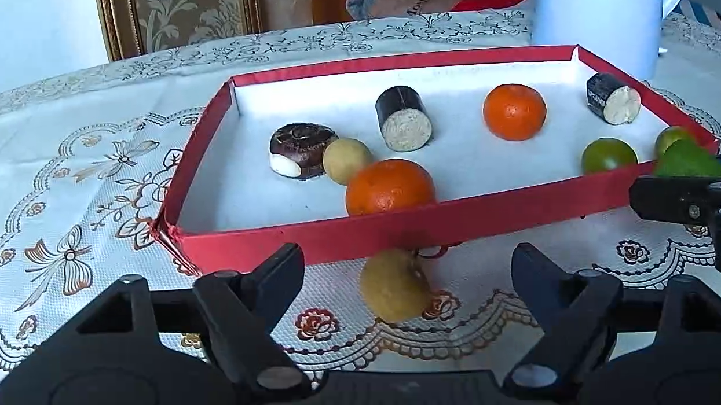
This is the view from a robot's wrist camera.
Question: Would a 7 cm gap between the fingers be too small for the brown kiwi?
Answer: No.

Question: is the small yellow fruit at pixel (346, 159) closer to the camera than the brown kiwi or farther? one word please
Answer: farther

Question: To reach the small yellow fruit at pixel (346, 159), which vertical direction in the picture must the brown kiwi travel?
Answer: up

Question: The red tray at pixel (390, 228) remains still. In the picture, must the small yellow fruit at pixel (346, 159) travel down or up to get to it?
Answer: down

